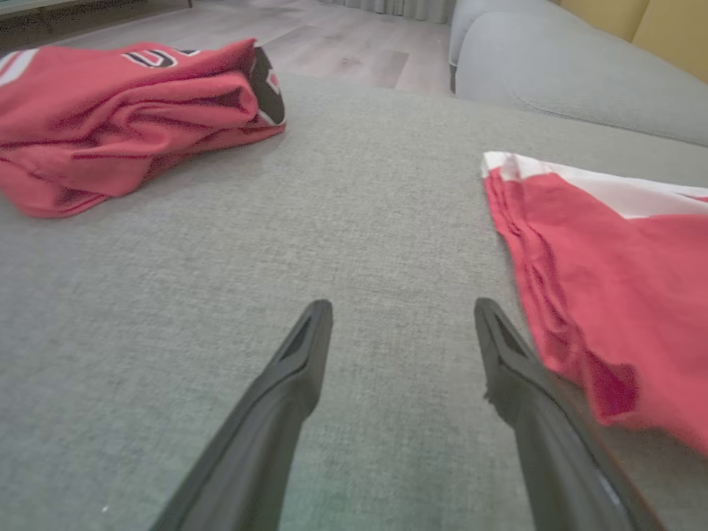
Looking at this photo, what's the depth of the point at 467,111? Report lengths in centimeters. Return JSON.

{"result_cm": 32.1}

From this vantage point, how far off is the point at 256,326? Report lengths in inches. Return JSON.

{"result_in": 5.6}

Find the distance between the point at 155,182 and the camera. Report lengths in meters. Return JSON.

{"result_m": 0.204}

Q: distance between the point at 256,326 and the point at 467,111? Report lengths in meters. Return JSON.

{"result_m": 0.280}

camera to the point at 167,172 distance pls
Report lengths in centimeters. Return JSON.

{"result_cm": 21.0}

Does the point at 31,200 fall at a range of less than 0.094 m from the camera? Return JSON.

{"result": false}

